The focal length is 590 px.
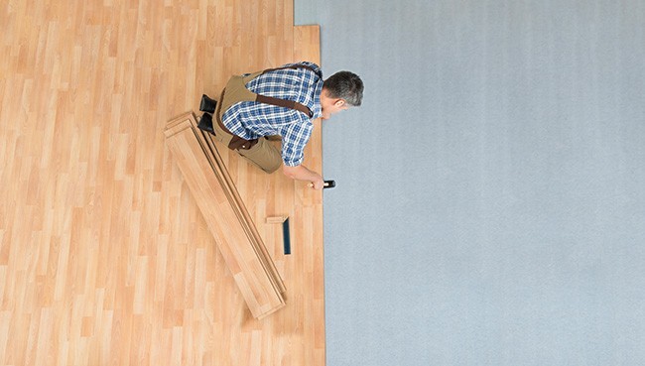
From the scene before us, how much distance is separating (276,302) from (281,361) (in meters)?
0.28

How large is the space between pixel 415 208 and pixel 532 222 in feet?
1.89

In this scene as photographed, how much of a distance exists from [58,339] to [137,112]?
121 cm

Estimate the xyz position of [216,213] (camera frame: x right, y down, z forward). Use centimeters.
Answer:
(-52, 15, 289)

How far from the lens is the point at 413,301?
284 cm

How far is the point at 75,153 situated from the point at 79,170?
98 millimetres

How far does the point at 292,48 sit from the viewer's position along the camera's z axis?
126 inches

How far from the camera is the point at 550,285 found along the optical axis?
2.82m

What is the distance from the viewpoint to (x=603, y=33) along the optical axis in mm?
3082

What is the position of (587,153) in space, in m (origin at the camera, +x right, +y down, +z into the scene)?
(1.33, -0.15, 2.96)

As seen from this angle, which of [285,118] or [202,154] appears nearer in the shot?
[285,118]

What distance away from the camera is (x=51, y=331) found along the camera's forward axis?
2.84m

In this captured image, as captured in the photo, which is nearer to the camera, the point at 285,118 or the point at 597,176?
the point at 285,118

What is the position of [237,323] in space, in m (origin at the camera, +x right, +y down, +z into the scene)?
(-0.41, 0.68, 2.85)

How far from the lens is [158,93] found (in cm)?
317

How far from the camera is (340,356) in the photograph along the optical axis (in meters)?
2.80

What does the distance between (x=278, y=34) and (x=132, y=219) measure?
1.26m

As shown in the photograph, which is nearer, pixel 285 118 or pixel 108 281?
pixel 285 118

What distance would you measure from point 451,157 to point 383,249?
0.59 metres

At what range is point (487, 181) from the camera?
2.95m

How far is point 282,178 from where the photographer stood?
304cm
